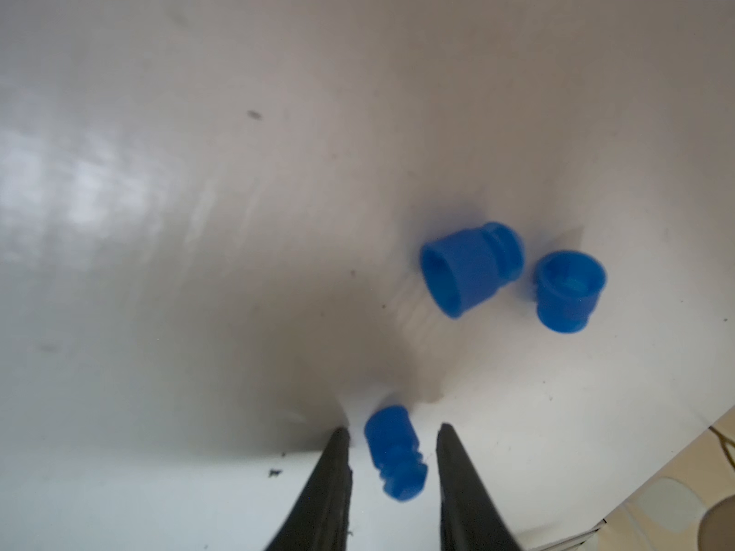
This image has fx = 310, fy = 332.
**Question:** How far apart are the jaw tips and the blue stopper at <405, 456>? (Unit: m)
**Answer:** 0.011 metres

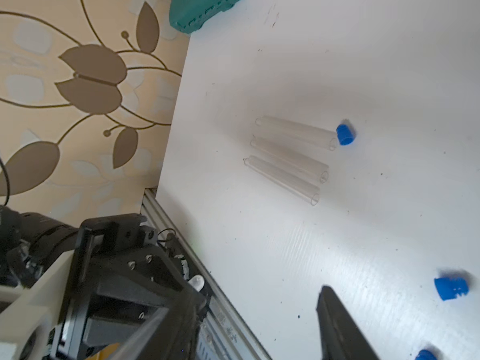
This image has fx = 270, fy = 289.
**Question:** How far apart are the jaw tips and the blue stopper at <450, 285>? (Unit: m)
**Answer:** 0.209 metres

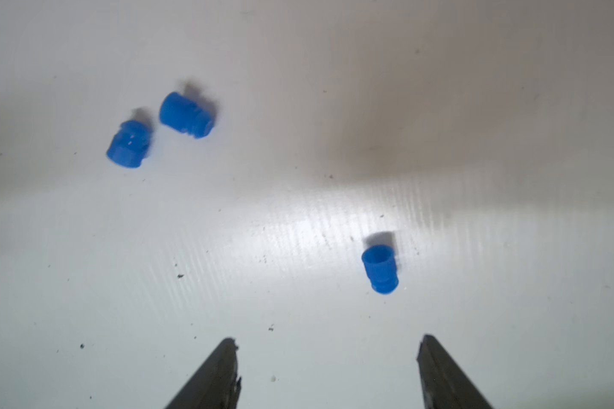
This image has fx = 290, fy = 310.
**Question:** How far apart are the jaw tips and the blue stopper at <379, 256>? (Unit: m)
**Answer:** 0.061 metres

